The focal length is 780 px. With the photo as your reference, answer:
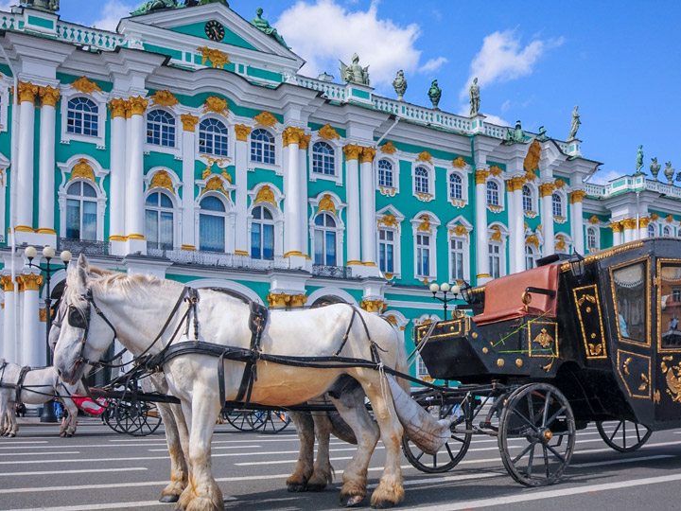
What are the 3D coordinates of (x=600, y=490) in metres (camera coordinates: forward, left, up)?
(7.67, -2.57, -2.33)

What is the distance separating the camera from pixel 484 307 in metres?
10.4

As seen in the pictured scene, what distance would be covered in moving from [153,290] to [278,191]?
2457 centimetres

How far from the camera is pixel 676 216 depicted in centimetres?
4846

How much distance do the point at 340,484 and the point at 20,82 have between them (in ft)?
74.0

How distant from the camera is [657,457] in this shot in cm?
1056

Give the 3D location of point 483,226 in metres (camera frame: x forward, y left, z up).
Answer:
(36.95, -6.80, 1.37)

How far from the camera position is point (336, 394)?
770 centimetres

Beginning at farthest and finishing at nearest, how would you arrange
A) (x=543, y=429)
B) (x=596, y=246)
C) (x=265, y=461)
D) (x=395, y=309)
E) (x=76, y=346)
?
(x=596, y=246)
(x=395, y=309)
(x=265, y=461)
(x=543, y=429)
(x=76, y=346)

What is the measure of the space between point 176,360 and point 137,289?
797 millimetres

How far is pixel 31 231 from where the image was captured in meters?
26.3

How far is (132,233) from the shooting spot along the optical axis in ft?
90.7

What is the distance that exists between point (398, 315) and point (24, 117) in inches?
664

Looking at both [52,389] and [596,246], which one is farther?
[596,246]

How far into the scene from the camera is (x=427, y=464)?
10.4 meters

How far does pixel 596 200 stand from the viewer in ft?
148

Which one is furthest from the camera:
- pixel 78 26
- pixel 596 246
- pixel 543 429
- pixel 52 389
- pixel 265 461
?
pixel 596 246

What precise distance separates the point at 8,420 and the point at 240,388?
12511mm

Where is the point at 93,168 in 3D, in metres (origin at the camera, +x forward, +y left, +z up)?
(27.99, 8.77, 3.07)

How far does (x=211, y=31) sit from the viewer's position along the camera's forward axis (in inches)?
1232

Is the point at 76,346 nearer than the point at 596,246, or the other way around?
the point at 76,346

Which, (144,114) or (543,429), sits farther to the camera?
(144,114)

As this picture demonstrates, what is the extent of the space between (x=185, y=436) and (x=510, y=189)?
32959 mm
